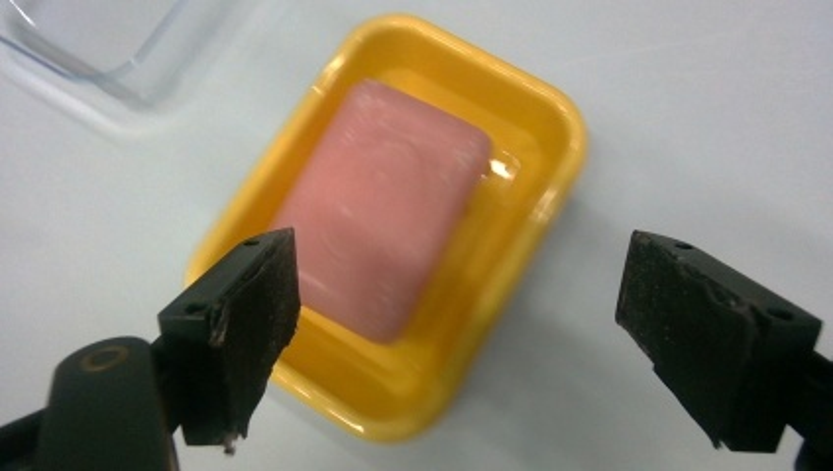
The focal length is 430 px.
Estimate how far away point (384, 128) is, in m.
0.139
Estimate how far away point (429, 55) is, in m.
0.155
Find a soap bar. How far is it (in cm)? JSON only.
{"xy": [380, 252], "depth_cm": 13.1}
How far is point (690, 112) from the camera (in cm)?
18.3
